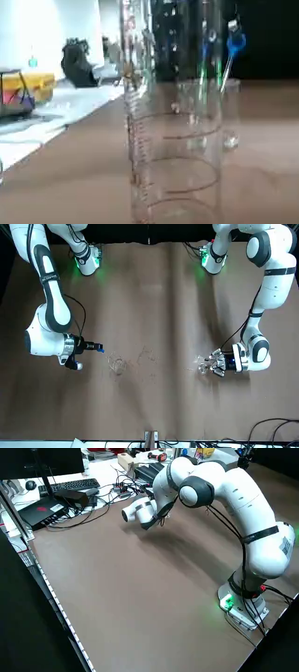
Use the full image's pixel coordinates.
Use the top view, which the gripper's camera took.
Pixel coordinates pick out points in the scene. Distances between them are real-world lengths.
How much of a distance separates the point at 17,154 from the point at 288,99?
767 millimetres

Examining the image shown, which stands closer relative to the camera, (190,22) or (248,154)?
(190,22)

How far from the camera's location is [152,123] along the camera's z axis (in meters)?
0.120

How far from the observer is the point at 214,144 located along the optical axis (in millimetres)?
122

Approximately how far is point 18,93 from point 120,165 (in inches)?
28.75

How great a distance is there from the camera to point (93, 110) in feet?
3.838

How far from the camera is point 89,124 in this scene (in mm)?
989

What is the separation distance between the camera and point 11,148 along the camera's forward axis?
0.807m

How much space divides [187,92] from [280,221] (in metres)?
0.346

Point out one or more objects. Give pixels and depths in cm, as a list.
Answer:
- upright graduated cylinder [173, 133]: 11.9 cm

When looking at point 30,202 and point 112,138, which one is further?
point 112,138

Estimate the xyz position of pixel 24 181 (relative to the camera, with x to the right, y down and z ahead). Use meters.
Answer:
(-0.192, 0.108, 0.618)

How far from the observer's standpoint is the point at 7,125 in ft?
3.376

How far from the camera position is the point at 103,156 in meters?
0.705

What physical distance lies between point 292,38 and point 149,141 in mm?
1643

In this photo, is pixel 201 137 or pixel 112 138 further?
pixel 112 138

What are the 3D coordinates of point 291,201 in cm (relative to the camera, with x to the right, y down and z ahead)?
(17.7, 11.3, 45.4)

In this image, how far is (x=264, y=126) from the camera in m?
0.827
